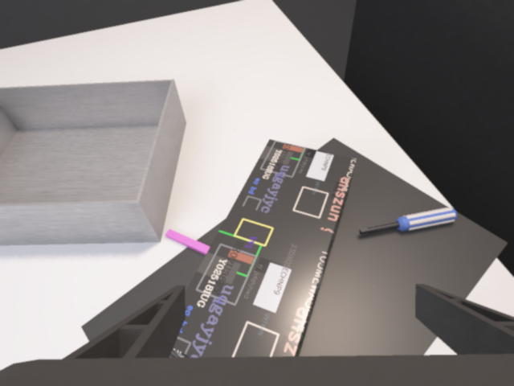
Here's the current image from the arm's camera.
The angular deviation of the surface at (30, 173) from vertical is 90°.
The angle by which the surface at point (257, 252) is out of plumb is 90°.
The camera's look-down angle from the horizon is 51°.
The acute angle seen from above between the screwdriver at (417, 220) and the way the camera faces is 84°.
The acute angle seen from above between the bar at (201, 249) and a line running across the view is 27°.
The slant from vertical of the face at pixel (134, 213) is 0°.
